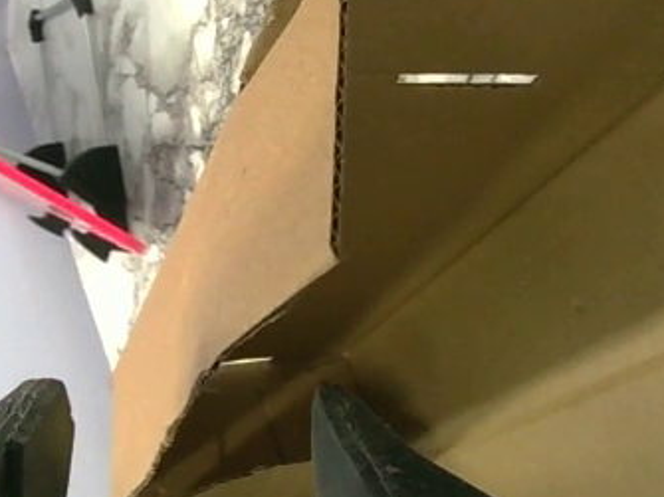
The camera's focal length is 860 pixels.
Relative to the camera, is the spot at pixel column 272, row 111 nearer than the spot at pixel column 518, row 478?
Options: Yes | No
Yes
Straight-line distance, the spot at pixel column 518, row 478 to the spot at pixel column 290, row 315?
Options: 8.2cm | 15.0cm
8.2cm
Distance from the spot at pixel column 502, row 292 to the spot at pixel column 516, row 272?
0.9cm.
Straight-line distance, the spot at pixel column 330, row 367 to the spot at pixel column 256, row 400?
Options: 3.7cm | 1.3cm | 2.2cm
3.7cm
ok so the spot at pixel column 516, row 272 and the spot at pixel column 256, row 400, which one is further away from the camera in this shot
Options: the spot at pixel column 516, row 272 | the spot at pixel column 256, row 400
the spot at pixel column 256, row 400
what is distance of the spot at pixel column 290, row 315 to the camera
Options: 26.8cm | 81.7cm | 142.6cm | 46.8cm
26.8cm
